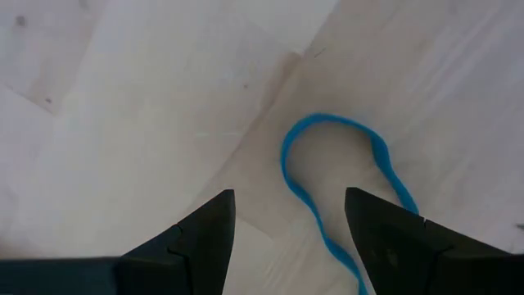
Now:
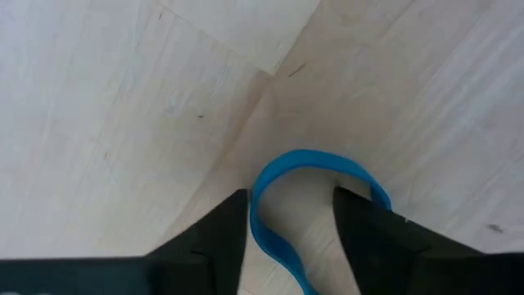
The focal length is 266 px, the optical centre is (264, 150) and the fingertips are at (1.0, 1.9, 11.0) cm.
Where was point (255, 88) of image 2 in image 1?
[287, 65]
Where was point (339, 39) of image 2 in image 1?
[350, 30]
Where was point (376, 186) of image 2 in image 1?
[378, 139]
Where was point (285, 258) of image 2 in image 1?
[308, 201]
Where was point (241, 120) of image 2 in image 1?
[276, 90]
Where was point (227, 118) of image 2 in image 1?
[265, 87]
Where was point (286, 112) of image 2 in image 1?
[310, 84]
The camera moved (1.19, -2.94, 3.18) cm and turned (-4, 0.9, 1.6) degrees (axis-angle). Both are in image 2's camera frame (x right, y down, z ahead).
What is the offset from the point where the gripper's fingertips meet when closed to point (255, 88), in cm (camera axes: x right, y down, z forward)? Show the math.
Same point in image 1: (287, 65)
Lens distortion: small
Without the rotation = (287, 65) rotated by (4, -0.9, -1.6) degrees = (281, 44)
Shift in y = 44 − 88 = -44 px
Pixels from centre = 44 − 150 = -106 px
Depth = (focal length × move down − pixels from centre × move ahead) ÷ shift = (266 × (-2.94) − (-106) × 3.18) ÷ (-44) = (-782.04 − (-337.08)) ÷ (-44) = -444.96 ÷ (-44) = 10.1 cm
Right of the camera = (x − centre x) × depth ÷ focal length = (255 − 264) × 10.1 ÷ 266 = -0.3 cm
Down from the camera = (y − centre y) × depth ÷ focal length = (88 − 150) × 10.1 ÷ 266 = -2.4 cm
Offset = (right, down, depth) − fingertips = (-0.3, -2.4, 10.1) − (1.0, 1.9, 11.0) = (-1.3, -4.3, -0.9) cm
Is that point where the fingertips would close? no
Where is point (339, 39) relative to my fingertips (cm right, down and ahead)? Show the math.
Same point in image 1: (350, 30)
Lens distortion: small
Without the rotation = (350, 30) rotated by (4, -0.9, -1.6) degrees = (345, 5)
Shift in y = 5 − 39 = -34 px
Pixels from centre = 5 − 150 = -145 px
Depth = (focal length × move down − pixels from centre × move ahead) ÷ shift = (266 × (-2.94) − (-145) × 3.18) ÷ (-34) = (-782.04 − (-461.1)) ÷ (-34) = -320.94 ÷ (-34) = 9.4 cm
Right of the camera = (x − centre x) × depth ÷ focal length = (339 − 264) × 9.4 ÷ 266 = 2.7 cm
Down from the camera = (y − centre y) × depth ÷ focal length = (39 − 150) × 9.4 ÷ 266 = -3.9 cm
Offset = (right, down, depth) − fingertips = (2.7, -3.9, 9.4) − (1.0, 1.9, 11.0) = (1.7, -5.8, -1.6) cm
Is that point where the fingertips would close? no
